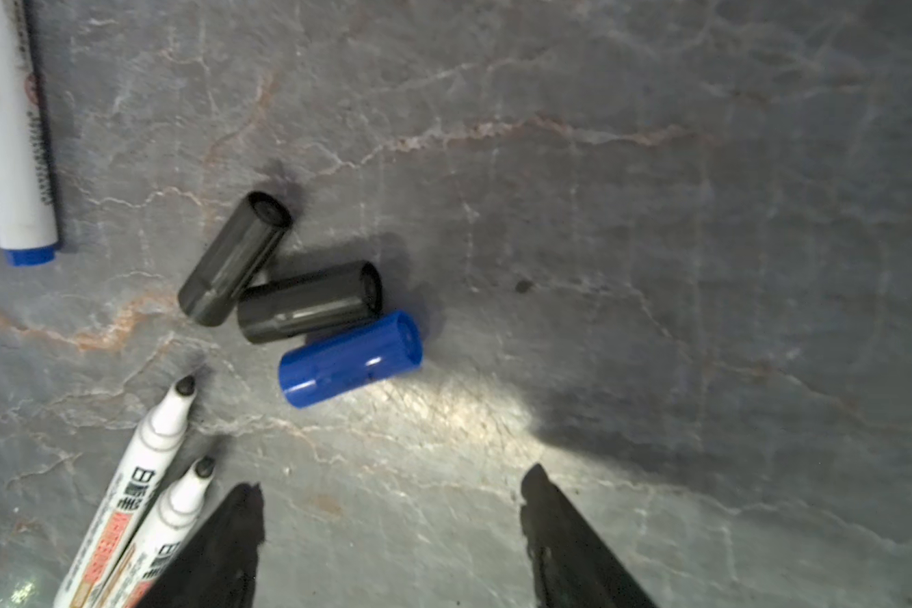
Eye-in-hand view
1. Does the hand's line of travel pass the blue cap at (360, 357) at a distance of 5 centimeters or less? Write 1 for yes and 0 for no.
1
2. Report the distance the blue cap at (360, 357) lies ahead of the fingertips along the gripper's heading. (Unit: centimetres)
2.2
